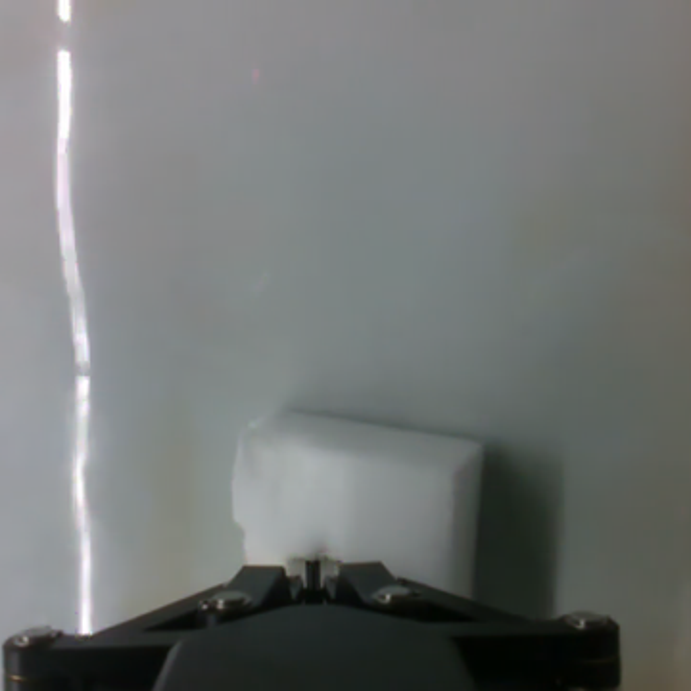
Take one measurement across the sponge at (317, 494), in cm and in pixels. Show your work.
Physical span: about 7.3 cm
Edge pixels: (232, 482), (475, 518)
Apparent span = sqrt((475 - 232)^2 + (518 - 482)^2) = 246 px
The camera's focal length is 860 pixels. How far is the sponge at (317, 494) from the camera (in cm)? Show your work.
Depth = focal length * physical span / apparent span = 860 * 7.3 / 246 = 25.5 cm
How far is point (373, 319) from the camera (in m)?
0.260
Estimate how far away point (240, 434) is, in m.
0.275
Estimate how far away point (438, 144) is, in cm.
24.7
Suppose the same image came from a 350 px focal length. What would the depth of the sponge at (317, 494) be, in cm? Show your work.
Depth = focal length * physical span / apparent span = 350 * 7.3 / 246 = 10.4 cm
